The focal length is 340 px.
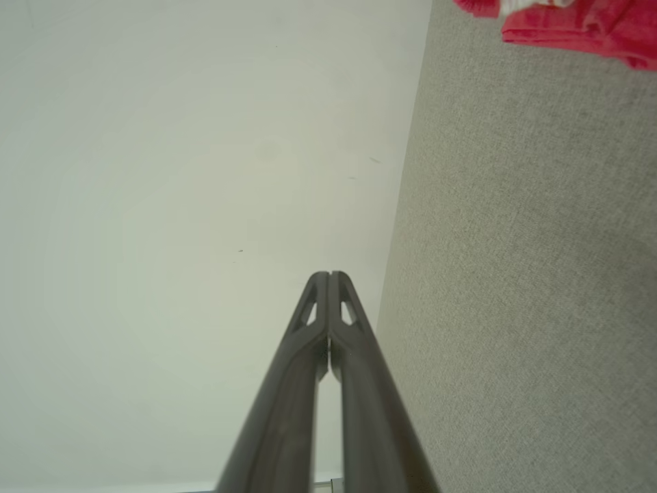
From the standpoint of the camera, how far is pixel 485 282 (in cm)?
20.1

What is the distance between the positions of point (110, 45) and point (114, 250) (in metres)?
0.315

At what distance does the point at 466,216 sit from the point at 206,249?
0.486 m

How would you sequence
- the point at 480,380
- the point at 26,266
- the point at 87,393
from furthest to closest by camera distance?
the point at 87,393 > the point at 26,266 > the point at 480,380

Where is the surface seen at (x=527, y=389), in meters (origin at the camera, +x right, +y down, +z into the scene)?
(0.101, 0.073, 0.165)

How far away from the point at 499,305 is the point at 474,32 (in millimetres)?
177

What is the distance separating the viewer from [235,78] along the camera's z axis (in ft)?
1.572

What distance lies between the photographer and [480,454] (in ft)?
0.681

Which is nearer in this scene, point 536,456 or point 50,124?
point 536,456

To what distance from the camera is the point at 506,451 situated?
0.182 m

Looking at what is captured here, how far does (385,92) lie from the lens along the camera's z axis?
0.502m

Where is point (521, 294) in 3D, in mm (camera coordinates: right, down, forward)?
(99, 25, 169)

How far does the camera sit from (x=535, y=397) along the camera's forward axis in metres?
0.159

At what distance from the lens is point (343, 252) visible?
2.087 feet

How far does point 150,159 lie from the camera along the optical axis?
517 millimetres

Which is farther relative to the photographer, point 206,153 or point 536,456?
point 206,153

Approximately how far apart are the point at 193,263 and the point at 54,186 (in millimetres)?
237

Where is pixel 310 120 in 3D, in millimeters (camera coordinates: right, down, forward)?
(-27, -193, 516)

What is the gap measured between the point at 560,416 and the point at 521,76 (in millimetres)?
166

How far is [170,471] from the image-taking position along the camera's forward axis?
2.898 feet

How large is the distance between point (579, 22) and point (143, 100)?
1.706 feet

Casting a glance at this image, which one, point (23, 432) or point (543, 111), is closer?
point (543, 111)

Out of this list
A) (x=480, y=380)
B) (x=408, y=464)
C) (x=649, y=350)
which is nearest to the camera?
(x=408, y=464)
